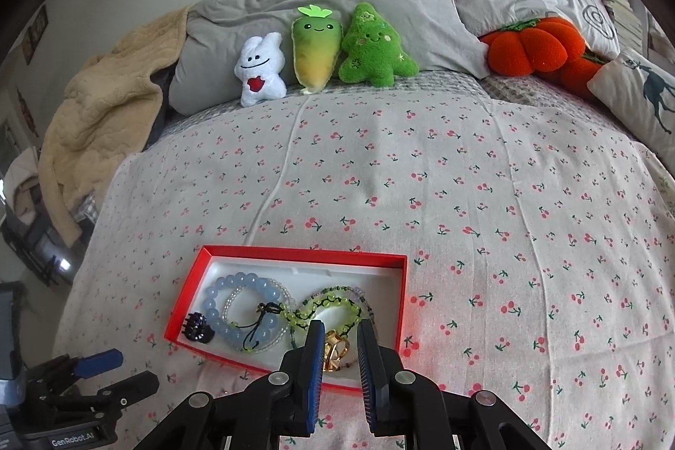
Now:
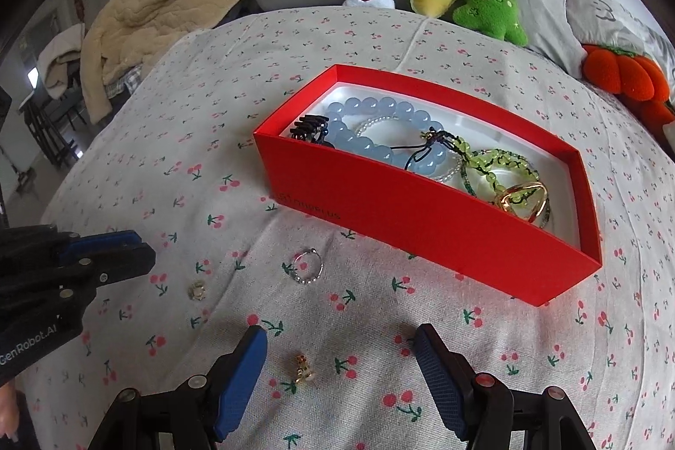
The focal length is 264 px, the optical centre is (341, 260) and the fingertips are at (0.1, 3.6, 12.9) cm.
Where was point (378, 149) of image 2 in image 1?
[233, 331]
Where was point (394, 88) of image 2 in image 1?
[247, 255]
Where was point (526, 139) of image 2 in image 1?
[356, 264]
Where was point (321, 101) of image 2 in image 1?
[202, 283]
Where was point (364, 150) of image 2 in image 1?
[225, 334]
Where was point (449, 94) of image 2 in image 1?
[283, 251]
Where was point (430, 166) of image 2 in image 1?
[265, 335]
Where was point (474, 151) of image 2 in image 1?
[304, 301]
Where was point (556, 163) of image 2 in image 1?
[387, 275]
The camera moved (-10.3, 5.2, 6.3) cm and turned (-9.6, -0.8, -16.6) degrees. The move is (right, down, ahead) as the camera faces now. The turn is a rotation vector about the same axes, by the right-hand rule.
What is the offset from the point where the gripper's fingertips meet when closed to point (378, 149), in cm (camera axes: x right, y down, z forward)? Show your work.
Match in image 1: (233, 331)
Lens distortion: too large to triangulate
Depth by eye: about 12.0 cm
Right of the camera: about 1.8 cm
Down from the camera: about -5.4 cm
From the fingertips = (right, down, depth) - fingertips = (1.8, -5.4, 12.0) - (0.1, 3.6, 12.9) = (1.7, -9.0, -0.9) cm
Would the fingertips close on that exact spot? no
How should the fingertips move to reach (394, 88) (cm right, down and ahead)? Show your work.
Match in image 1: (247, 255)
Lens distortion: too large to triangulate
Depth by eye: about 14.4 cm
Right of the camera: about 3.4 cm
Down from the camera: about -11.3 cm
From the fingertips = (right, down, depth) - fingertips = (3.4, -11.3, 14.4) - (0.1, 3.6, 12.9) = (3.3, -14.9, 1.5) cm
Would the fingertips close on that exact spot? no
